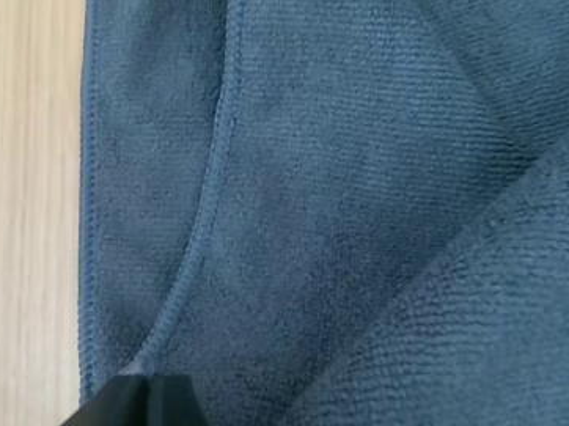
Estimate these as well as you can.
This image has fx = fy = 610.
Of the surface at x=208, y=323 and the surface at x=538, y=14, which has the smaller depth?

The surface at x=208, y=323

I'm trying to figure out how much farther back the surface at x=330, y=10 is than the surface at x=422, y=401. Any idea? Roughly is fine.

Roughly 4 centimetres

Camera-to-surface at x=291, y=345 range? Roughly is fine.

Roughly 18 centimetres

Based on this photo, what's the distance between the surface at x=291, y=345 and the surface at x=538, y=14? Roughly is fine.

Roughly 14 centimetres

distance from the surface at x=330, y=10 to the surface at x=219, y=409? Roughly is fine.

Roughly 12 centimetres

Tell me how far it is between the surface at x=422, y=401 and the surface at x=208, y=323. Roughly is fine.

Roughly 6 centimetres

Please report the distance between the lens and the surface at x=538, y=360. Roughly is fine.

Roughly 17 centimetres

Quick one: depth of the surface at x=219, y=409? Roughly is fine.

Roughly 17 centimetres

